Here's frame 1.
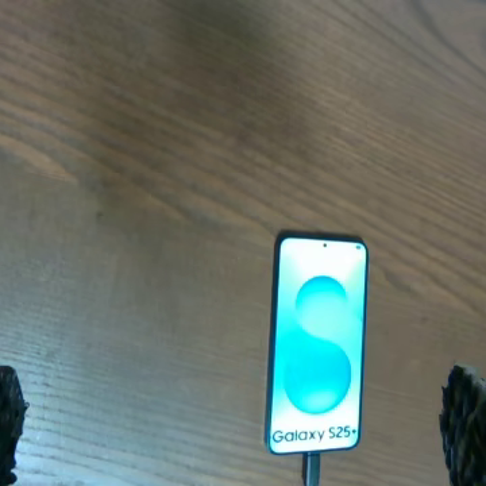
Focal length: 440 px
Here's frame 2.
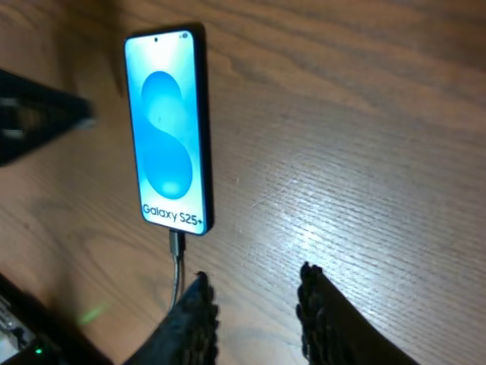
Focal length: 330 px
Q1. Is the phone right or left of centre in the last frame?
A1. left

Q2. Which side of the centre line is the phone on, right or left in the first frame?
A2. right

